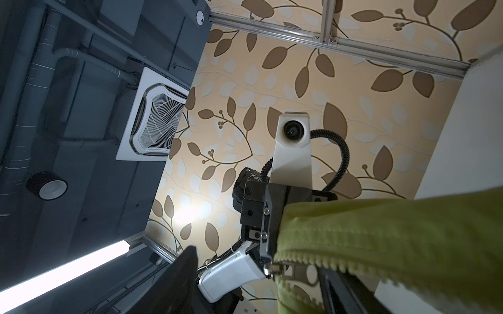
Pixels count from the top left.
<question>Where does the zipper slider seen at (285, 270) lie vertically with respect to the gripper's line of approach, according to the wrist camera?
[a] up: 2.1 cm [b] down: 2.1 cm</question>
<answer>b</answer>
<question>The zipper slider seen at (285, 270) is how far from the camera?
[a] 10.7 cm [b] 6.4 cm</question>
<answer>a</answer>
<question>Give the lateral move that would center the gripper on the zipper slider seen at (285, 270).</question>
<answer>Right: 1.8 cm</answer>
